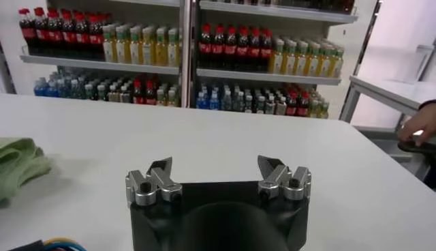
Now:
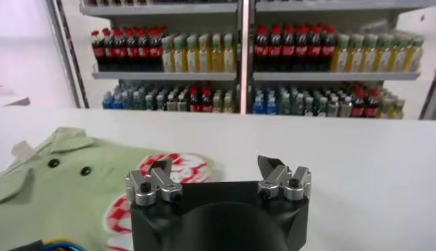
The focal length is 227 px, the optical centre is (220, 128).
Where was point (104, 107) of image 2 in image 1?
[36, 94]
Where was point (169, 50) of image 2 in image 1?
[111, 38]
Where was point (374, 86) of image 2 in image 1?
[308, 89]
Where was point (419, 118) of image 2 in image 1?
[339, 119]
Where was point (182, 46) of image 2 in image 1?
[124, 36]
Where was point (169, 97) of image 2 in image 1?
[112, 87]
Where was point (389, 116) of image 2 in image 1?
[317, 116]
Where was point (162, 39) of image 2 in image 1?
[103, 27]
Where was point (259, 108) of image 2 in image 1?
[202, 104]
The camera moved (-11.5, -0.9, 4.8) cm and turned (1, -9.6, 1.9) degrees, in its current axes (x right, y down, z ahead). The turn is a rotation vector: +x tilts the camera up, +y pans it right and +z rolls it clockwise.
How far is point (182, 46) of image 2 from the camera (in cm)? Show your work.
Match in image 1: (124, 36)
Lens distortion: small
Corrected for the turn = (124, 36) rotated by (-1, 9.6, -1.9) degrees = (164, 48)
Parallax in x = 164 - 182 = -18 px
Pixels from centre = 164 - 220 = -56 px
Depth = (focal length × move right - pixels from centre × move ahead) / parallax = (227 × (-11.5) - (-56) × 4.8) / (-18) = (-2610.5 - (-268.8)) / (-18) = -2341.7 / (-18) = 130.1 cm
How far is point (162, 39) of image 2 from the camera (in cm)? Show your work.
Match in image 1: (103, 27)
Lens distortion: small
Corrected for the turn = (103, 27) rotated by (-1, 9.6, -1.9) degrees = (145, 41)
Parallax in x = 145 - 162 = -17 px
Pixels from centre = 145 - 220 = -75 px
Depth = (focal length × move right - pixels from centre × move ahead) / parallax = (227 × (-11.5) - (-75) × 4.8) / (-17) = (-2610.5 - (-360)) / (-17) = -2250.5 / (-17) = 132.4 cm
